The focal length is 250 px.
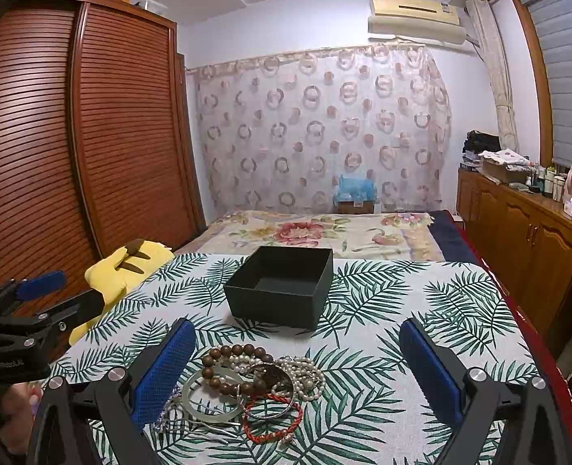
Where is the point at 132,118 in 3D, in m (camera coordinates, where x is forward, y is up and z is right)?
(0.953, 0.560, -0.736)

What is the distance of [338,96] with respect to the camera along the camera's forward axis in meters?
1.90

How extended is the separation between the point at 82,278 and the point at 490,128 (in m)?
3.00

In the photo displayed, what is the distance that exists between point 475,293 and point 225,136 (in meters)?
2.34

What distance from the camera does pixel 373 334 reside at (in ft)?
0.93

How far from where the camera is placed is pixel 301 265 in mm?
413

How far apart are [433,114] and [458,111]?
0.27 metres

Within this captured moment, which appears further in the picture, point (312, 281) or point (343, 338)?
point (312, 281)

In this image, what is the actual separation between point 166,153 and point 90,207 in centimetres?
59.6

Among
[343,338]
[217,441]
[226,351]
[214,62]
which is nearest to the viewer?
[217,441]

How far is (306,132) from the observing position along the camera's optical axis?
2079 mm

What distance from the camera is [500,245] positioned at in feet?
3.96

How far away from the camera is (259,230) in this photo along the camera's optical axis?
143.8cm

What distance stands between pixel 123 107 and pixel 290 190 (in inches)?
64.57

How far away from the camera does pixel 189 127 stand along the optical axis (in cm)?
212.7

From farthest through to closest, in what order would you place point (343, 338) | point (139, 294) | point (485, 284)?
1. point (139, 294)
2. point (485, 284)
3. point (343, 338)

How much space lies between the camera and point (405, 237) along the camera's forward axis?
116.9 cm

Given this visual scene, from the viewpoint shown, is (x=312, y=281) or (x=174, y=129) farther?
(x=174, y=129)

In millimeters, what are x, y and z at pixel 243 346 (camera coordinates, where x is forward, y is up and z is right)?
(293, -143, -55)

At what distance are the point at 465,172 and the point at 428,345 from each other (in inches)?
90.07

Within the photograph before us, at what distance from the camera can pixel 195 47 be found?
76.41 inches

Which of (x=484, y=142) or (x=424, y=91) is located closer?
(x=484, y=142)

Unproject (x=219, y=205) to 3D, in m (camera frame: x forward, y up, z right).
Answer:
(2.508, 0.284, -0.677)
